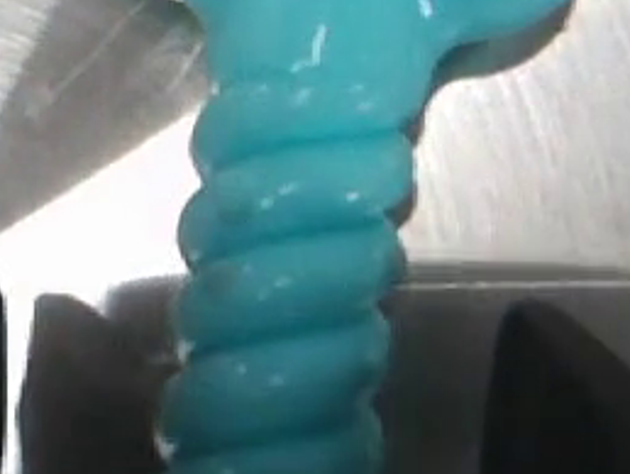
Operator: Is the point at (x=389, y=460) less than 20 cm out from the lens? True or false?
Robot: true
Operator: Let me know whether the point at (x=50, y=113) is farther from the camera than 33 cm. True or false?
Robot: false
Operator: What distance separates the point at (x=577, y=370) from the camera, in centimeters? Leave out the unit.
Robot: 10.4
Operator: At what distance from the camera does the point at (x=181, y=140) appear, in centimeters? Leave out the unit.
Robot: 14.7
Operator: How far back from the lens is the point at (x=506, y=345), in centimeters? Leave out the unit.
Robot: 11.8
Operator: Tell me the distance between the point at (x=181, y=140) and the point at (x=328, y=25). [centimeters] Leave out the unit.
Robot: 2.9
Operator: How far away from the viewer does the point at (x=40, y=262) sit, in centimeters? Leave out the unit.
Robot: 14.6
